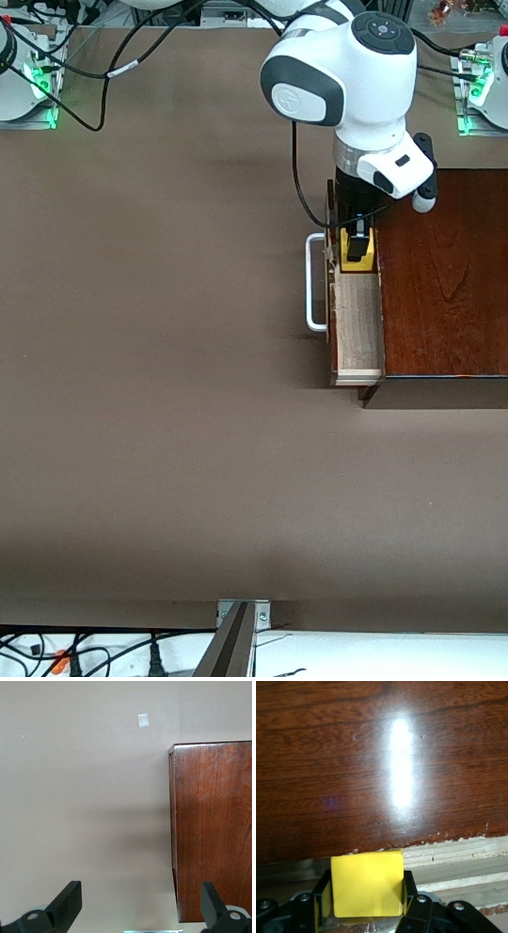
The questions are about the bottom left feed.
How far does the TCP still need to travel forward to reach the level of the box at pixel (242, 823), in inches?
approx. 7.7 inches

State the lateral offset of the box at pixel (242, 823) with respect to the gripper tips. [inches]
6.5 inches to the right

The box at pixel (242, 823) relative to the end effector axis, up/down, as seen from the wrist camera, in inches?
0.8 inches up

